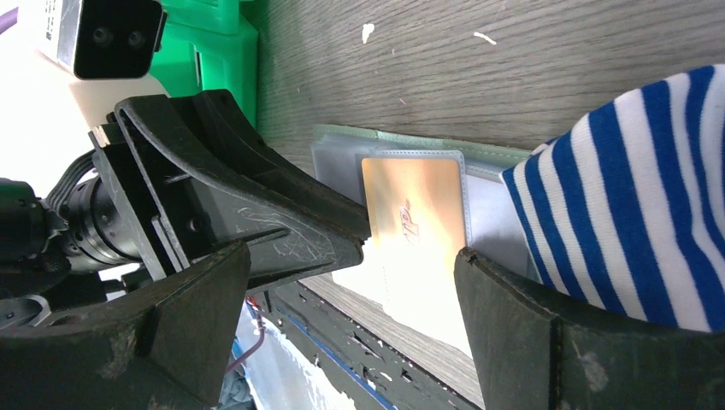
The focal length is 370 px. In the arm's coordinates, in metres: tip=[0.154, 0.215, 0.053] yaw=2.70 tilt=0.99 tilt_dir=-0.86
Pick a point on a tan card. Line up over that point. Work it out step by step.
Tan card: at (414, 196)
Going straight down, the gripper lands at: (414, 227)
Error right in the picture ~ -0.001 m
Error up in the picture ~ 0.015 m
Picture right, in the arm's axes = (cos(yaw), sin(yaw)) = (cos(2.70), sin(2.70)) = (-0.904, 0.427)
Picture up, in the arm's axes = (-sin(yaw), cos(yaw)) = (-0.427, -0.904)
Move = error right * picture right + error up * picture up = -0.001 * (-0.904, 0.427) + 0.015 * (-0.427, -0.904) = (-0.006, -0.014) m
Target = tip + move = (0.154, 0.215) + (-0.006, -0.014) = (0.148, 0.201) m
Length of the move = sqrt((-0.006)**2 + (-0.014)**2) = 0.015 m
Lined up before moving (within 0.02 m)? 0.015 < 0.02, so yes
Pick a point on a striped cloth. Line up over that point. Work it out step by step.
Striped cloth: at (617, 187)
Going straight down, the gripper lands at: (414, 227)
Error right in the picture ~ 0.076 m
Error up in the picture ~ 0.057 m
Picture right, in the arm's axes = (cos(yaw), sin(yaw)) = (cos(2.70), sin(2.70)) = (-0.904, 0.427)
Picture up, in the arm's axes = (-sin(yaw), cos(yaw)) = (-0.427, -0.904)
Move = error right * picture right + error up * picture up = 0.076 * (-0.904, 0.427) + 0.057 * (-0.427, -0.904) = (-0.093, -0.019) m
Target = tip + move = (0.154, 0.215) + (-0.093, -0.019) = (0.061, 0.196) m
Length of the move = sqrt((-0.093)**2 + (-0.019)**2) = 0.095 m
Lined up before moving (within 0.02 m)? 0.095 >= 0.02, so no
